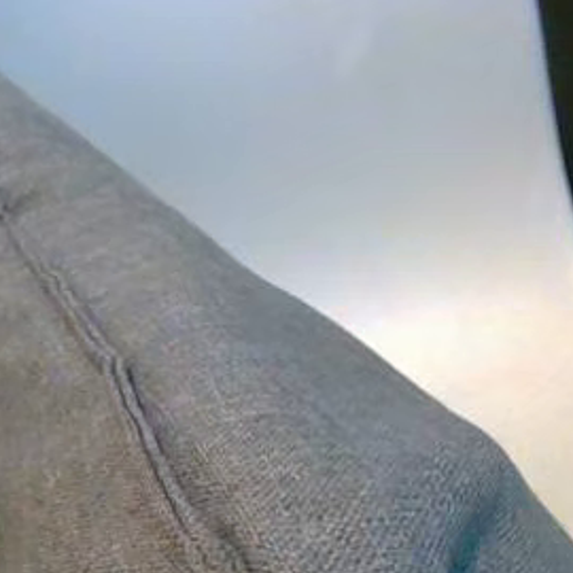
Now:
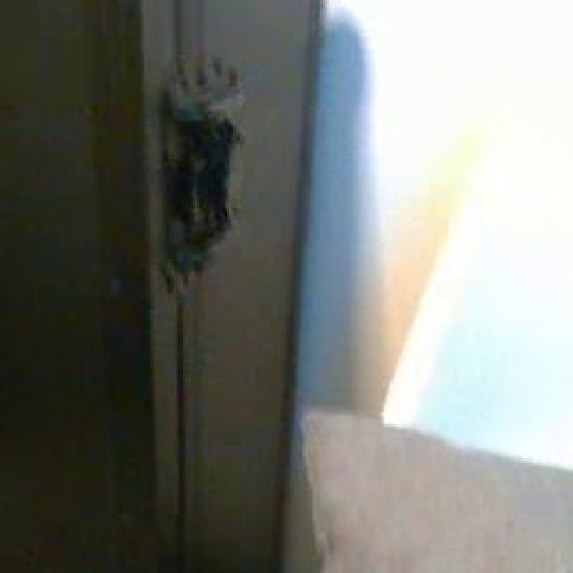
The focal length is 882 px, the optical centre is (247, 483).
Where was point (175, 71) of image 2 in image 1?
out of view
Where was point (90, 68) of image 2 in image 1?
out of view
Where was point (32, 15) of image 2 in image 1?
out of view
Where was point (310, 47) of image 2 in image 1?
out of view
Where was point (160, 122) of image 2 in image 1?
out of view
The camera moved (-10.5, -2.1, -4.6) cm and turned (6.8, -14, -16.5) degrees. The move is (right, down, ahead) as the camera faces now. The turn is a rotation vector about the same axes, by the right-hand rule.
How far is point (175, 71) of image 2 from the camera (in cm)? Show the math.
Same point in image 1: out of view, so can't triangulate
Depth by eye ≈ 42.8 cm
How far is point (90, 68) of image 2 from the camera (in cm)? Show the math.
Same point in image 1: out of view, so can't triangulate
Depth by eye ≈ 40.3 cm
